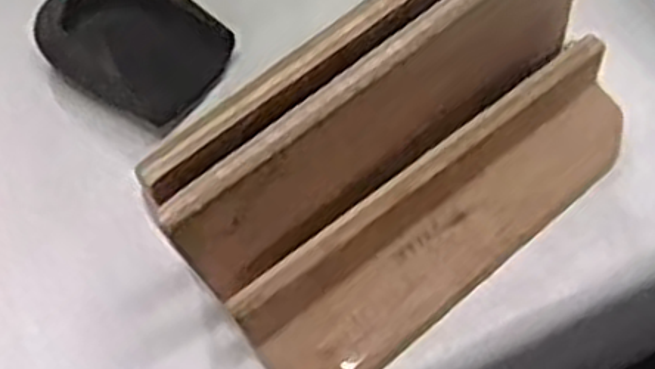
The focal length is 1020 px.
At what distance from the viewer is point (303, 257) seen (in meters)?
0.416

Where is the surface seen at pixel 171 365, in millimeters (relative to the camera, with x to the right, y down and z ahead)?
(-68, 79, 457)

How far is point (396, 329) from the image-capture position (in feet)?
1.465

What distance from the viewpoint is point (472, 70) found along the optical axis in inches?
15.87

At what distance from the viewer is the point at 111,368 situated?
1.511ft

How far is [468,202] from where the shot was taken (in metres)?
0.462

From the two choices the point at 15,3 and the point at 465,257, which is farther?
the point at 15,3

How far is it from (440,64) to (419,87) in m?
0.012

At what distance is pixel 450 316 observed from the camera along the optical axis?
0.453 m

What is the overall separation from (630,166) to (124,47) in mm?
244

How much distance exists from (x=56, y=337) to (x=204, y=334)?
2.65 inches

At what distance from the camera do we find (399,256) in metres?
0.449

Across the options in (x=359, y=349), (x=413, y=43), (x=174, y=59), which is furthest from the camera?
(x=174, y=59)

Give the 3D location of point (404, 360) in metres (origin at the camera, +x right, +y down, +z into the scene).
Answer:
(0.034, 0.076, 0.448)

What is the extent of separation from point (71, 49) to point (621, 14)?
0.883ft

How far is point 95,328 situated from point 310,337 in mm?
98

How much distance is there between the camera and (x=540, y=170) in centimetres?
46.3

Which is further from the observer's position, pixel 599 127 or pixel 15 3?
pixel 15 3

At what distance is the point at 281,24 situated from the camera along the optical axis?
1.671ft

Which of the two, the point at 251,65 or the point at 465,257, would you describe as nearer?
the point at 465,257

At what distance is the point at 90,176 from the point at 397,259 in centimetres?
15.2

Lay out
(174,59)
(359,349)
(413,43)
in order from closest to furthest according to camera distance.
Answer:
(413,43) < (359,349) < (174,59)

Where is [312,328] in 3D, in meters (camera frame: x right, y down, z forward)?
(-0.006, 0.062, 0.446)
